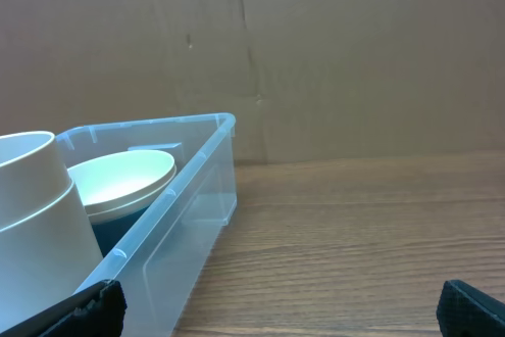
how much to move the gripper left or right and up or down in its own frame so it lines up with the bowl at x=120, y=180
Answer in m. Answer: The sideways and vertical offset from the gripper's axis to the bowl at x=120, y=180 is 0.222 metres left and 0.124 metres down.
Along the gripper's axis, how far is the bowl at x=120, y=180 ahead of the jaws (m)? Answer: About 0.349 metres.
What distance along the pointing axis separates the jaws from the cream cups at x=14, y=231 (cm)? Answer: 7.1 centimetres along the approach axis.
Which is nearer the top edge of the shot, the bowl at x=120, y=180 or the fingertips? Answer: The bowl at x=120, y=180 is nearer the top of the shot than the fingertips.
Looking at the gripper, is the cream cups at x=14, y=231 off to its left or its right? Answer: Hmm, left.
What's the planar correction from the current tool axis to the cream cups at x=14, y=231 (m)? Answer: Move the gripper 0.137 metres left and 0.025 metres down.
